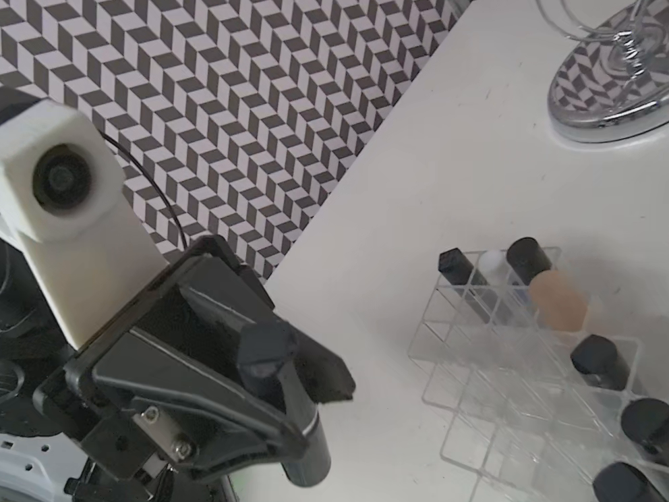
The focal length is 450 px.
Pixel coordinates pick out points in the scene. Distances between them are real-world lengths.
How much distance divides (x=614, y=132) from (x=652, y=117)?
25 mm

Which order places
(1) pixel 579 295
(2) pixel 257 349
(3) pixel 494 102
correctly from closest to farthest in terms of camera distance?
(2) pixel 257 349, (1) pixel 579 295, (3) pixel 494 102

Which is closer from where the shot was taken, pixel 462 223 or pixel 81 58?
pixel 462 223

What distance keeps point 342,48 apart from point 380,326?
0.458 meters

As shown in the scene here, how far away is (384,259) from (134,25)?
0.425m

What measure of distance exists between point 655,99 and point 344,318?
30.3 cm

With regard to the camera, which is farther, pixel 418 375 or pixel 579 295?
pixel 418 375

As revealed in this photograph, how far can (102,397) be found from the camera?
0.527ft

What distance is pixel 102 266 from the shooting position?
0.167 metres

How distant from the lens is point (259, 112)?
0.690 meters

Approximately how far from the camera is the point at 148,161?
2.053ft

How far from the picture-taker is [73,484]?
356mm

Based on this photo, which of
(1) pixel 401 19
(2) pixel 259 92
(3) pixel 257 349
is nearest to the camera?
(3) pixel 257 349

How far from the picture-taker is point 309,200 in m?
0.753

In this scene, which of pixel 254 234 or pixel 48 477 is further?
pixel 254 234

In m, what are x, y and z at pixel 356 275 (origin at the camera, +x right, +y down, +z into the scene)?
(0.025, 0.029, 0.517)

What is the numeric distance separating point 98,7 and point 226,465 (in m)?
0.589

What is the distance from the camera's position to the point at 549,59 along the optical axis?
0.525 metres

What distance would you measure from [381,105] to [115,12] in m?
0.409

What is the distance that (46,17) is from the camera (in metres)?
0.540

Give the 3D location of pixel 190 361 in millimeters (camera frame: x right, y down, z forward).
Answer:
(-50, 36, 150)

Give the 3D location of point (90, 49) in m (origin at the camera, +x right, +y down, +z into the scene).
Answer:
(-0.307, -0.232, 0.568)

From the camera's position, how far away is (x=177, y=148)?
64.3cm
